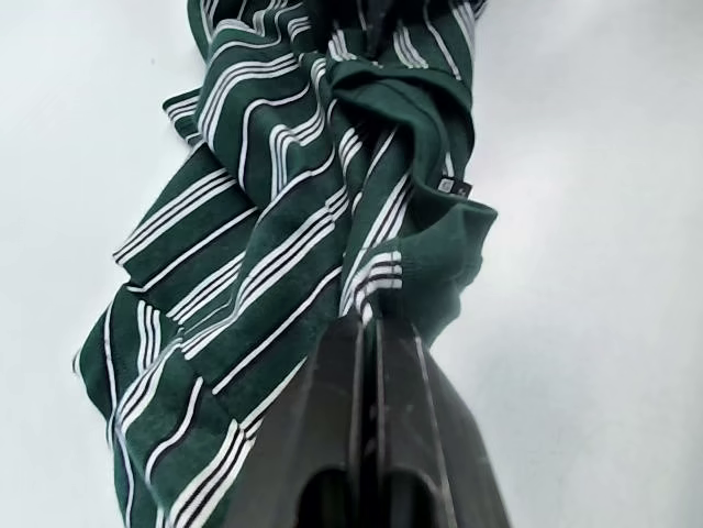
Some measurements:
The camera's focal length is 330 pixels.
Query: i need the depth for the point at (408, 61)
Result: 15.8 cm
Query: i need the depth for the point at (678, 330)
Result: 14.3 cm
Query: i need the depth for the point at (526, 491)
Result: 13.0 cm
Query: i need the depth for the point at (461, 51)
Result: 16.1 cm
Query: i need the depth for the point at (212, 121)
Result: 15.2 cm
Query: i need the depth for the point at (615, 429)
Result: 13.4 cm
